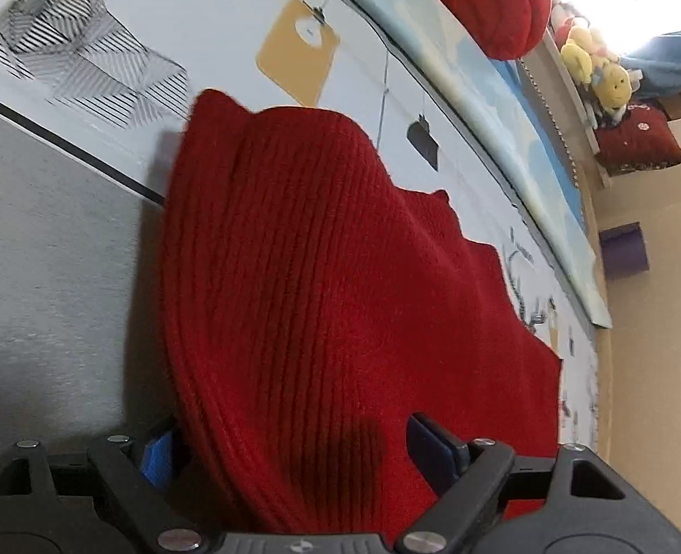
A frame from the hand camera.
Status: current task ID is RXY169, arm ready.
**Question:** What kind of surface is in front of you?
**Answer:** It is a flat surface with a white and grey covering printed with patterns and tag shapes.

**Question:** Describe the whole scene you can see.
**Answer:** A piece of red ribbed fabric lies bunched up on a printed white and grey surface, with your gripper at the bottom of the view. Another red item and a pale blue and cream strip of material are near the top. In the background, there are plush toys, a dark red cushion and a purple object by a beige wall.

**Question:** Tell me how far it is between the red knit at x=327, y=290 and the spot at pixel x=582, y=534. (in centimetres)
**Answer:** Going straight from the red knit at x=327, y=290 to the spot at pixel x=582, y=534 covers 12.8 cm.

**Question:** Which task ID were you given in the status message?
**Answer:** Task ID RXY169.

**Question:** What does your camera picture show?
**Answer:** It shows a red ribbed fabric item in front of your dark gripper, with soft toys in the background.

